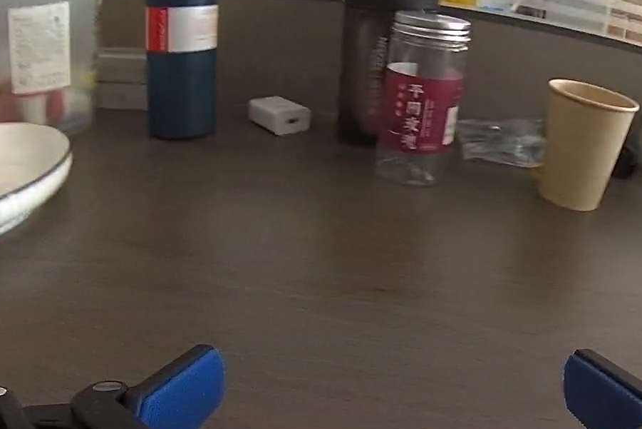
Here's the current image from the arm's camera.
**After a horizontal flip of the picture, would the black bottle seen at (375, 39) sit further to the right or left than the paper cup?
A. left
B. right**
B

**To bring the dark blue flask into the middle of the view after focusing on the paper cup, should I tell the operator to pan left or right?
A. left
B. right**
A

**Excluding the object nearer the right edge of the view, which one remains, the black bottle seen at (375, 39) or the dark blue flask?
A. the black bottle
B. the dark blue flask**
B

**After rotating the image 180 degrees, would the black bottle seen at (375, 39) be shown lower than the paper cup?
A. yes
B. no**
A

